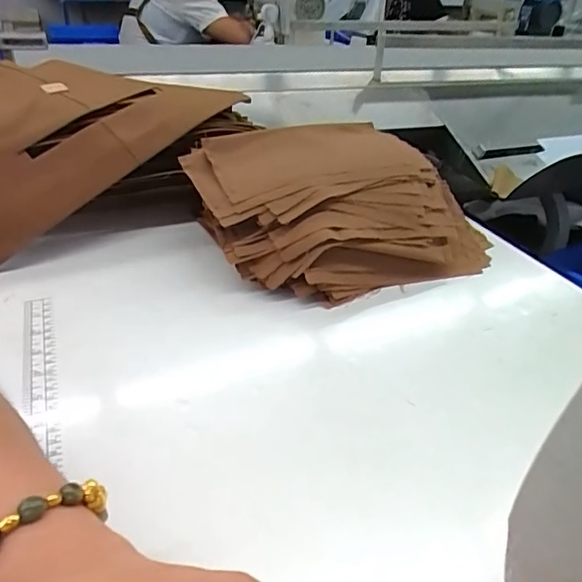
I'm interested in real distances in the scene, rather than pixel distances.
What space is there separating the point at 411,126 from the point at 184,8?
1.169 m

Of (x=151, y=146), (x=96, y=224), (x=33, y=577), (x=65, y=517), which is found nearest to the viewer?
(x=33, y=577)

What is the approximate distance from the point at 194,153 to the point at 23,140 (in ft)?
0.521

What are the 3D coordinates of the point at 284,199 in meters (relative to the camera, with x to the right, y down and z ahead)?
(-0.006, -0.086, 0.466)

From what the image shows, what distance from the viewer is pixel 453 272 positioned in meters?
0.509

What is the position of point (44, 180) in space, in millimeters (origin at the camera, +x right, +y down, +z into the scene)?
(-231, -103, 464)

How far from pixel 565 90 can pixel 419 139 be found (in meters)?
0.588

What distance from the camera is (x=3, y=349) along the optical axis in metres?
0.389

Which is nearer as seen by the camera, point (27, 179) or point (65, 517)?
point (65, 517)

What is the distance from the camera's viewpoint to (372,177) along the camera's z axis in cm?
49.7

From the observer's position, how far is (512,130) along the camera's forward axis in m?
1.373

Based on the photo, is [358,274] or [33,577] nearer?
[33,577]

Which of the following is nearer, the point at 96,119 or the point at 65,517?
the point at 65,517

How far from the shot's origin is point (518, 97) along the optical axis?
4.190 feet

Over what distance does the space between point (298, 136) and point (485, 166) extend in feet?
2.145

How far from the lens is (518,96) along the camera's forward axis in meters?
1.273

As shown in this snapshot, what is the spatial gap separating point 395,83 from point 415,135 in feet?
0.491

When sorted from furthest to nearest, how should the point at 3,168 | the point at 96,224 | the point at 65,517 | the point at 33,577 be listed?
the point at 96,224, the point at 3,168, the point at 65,517, the point at 33,577

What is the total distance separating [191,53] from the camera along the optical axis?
4.259ft

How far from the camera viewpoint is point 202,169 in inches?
20.04

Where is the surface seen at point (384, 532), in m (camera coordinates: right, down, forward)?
(0.099, 0.254, 0.521)

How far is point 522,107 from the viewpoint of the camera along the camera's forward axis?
1.306 meters

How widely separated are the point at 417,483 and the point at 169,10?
1781 millimetres
